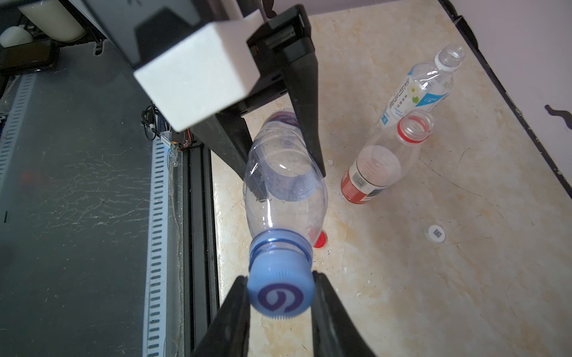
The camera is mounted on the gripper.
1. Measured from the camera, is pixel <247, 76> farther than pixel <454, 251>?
no
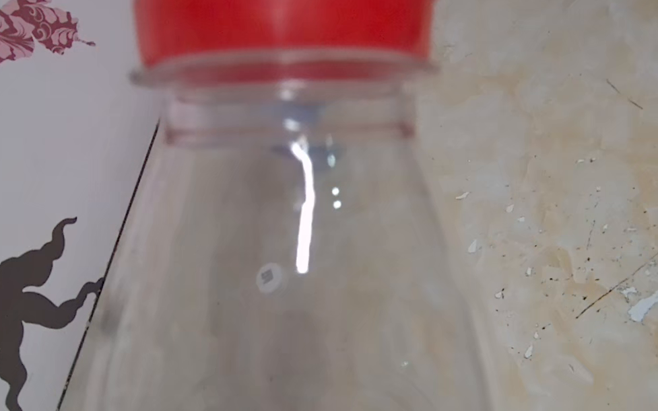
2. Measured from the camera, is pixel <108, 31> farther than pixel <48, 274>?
yes
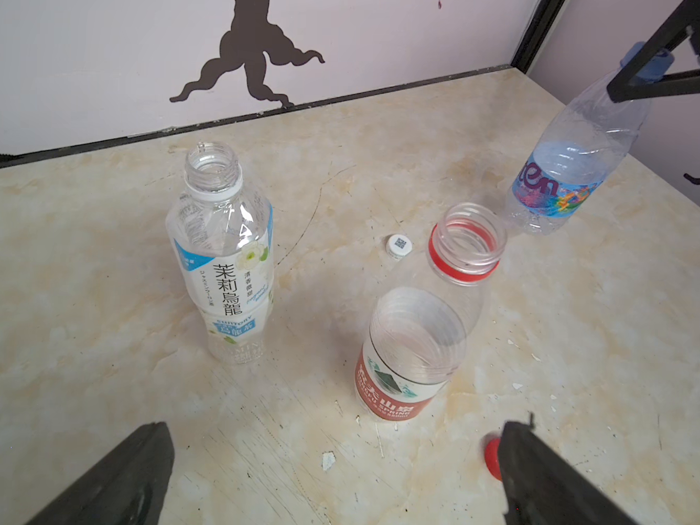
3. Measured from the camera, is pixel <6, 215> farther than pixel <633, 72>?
yes
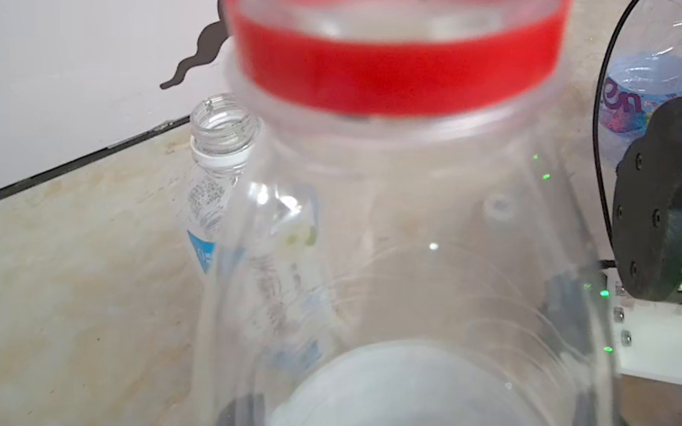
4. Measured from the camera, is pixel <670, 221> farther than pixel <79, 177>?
no
